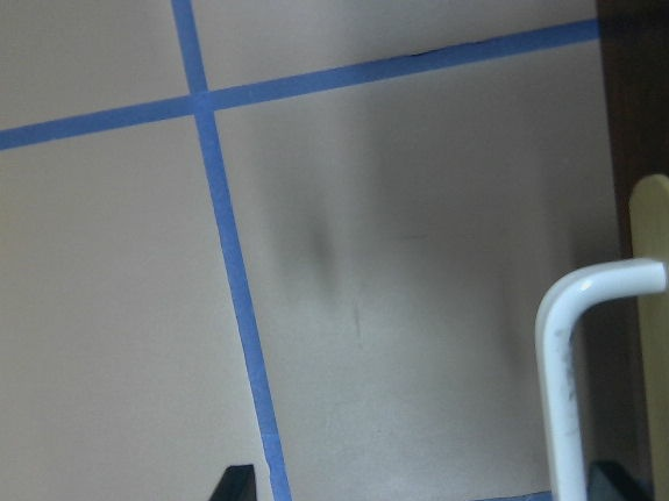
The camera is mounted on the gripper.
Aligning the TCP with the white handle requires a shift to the right.
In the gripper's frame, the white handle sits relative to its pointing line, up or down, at 2.3 inches up.
